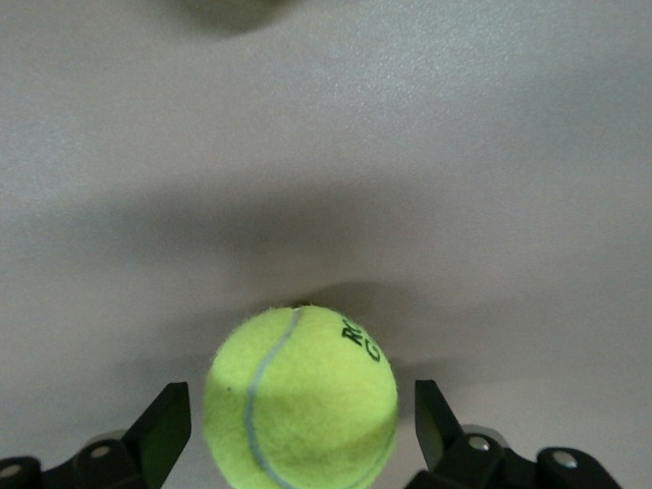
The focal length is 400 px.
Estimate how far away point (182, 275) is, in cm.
15.9
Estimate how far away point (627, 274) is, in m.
0.155
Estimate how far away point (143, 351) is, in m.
0.170
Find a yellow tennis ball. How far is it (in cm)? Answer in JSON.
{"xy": [302, 397], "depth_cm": 11.5}
